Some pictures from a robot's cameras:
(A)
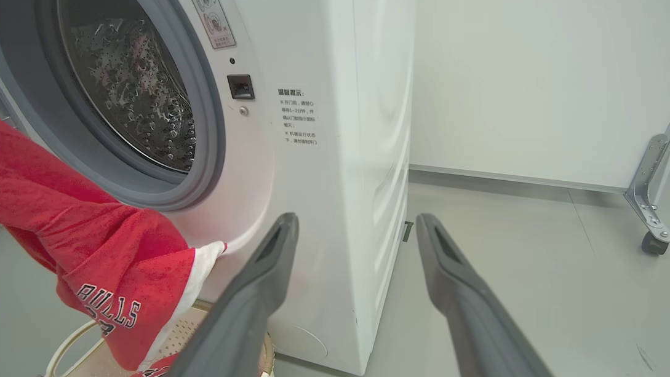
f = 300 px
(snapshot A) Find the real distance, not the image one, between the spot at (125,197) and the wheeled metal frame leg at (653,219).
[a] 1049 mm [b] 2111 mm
a

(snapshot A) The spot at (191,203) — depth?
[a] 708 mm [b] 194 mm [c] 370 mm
c

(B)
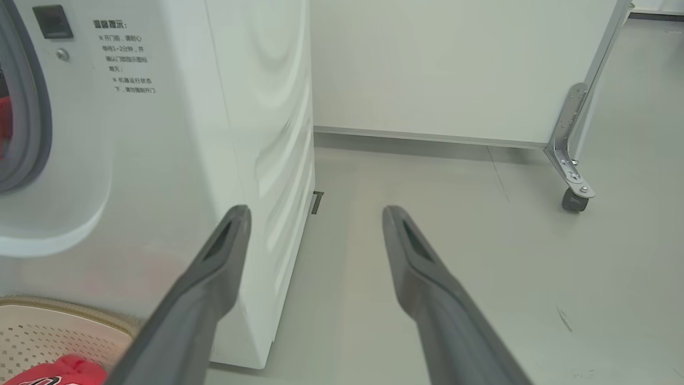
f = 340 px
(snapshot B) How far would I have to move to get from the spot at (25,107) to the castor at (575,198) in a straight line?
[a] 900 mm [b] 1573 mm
a

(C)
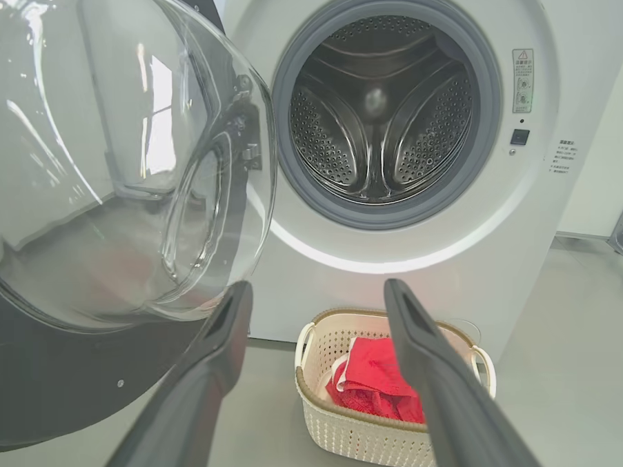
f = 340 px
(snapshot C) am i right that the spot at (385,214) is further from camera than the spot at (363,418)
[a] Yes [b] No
a

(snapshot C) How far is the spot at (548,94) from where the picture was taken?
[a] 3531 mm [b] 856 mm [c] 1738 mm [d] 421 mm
d

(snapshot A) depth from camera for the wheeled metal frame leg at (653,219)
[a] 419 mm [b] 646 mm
b

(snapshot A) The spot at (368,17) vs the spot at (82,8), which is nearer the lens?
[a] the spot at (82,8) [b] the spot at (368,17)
b

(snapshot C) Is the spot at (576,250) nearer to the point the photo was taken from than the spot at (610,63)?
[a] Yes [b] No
b

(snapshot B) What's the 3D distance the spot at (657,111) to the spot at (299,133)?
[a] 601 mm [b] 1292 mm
b

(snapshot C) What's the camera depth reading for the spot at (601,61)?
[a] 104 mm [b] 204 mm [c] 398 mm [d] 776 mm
c

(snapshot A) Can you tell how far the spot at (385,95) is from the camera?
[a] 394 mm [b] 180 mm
a

